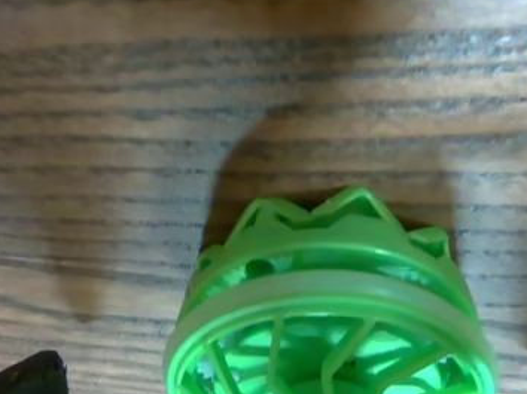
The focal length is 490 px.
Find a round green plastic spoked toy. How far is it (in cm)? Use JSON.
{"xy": [326, 330], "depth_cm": 6.7}
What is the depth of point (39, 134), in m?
0.08
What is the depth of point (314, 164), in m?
0.08
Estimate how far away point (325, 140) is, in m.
0.07
